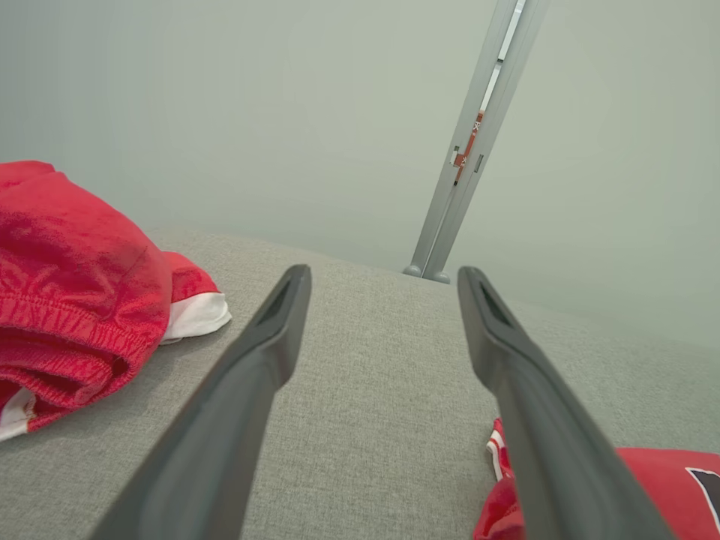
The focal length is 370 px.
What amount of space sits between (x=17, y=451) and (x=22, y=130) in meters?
0.805

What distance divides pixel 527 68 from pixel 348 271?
0.491 meters

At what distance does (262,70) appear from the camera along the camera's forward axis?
0.640 m

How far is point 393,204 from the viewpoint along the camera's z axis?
740mm

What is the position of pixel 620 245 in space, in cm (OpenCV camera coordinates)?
(54.9, -5.1, 74.4)

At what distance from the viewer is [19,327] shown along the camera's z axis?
0.181 meters

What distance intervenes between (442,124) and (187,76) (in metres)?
0.471

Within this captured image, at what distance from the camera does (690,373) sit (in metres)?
0.424

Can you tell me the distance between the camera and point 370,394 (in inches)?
11.00

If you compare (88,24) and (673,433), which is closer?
(673,433)

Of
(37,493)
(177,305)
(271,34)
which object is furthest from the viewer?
(271,34)

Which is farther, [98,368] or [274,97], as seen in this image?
[274,97]

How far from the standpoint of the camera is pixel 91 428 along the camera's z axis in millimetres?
215

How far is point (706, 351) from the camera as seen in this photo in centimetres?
50.6

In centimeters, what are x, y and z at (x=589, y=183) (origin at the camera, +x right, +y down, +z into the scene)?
(44.8, -17.0, 69.1)

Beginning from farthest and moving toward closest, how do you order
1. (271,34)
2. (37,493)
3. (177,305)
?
(271,34) → (177,305) → (37,493)

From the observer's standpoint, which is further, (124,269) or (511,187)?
(511,187)

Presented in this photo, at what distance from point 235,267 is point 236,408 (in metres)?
0.349

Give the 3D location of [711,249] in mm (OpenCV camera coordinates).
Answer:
(749, -43, 732)

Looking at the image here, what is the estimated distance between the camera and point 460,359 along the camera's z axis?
0.336 m

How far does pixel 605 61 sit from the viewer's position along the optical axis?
0.593 meters

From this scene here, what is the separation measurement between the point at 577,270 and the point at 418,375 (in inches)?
25.22

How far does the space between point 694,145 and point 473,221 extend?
429 mm
